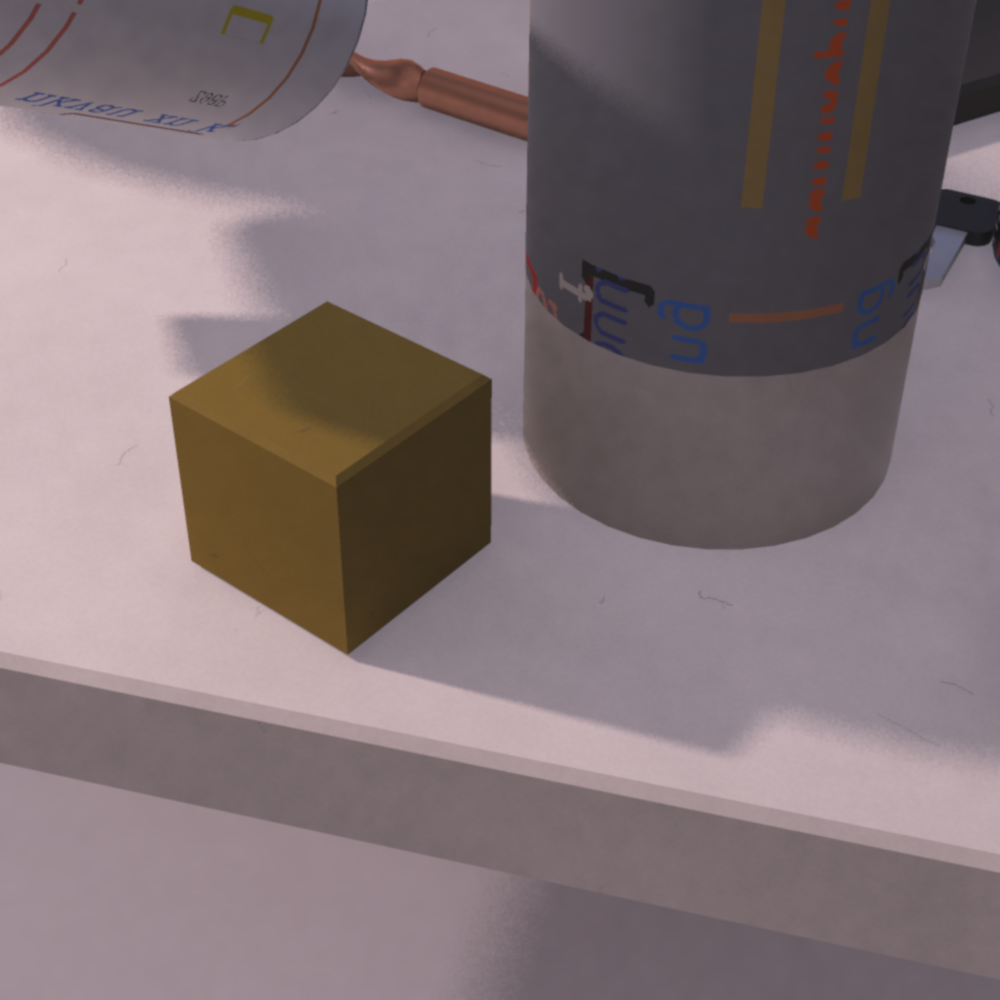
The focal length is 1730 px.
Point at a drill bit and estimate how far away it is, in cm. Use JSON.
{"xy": [446, 93], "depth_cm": 46.3}
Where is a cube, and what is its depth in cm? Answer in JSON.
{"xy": [335, 472], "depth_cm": 28.3}
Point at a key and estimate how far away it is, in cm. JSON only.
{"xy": [958, 231], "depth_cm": 41.8}
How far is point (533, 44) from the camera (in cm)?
30.0
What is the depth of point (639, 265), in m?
0.297
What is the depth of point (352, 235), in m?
0.421
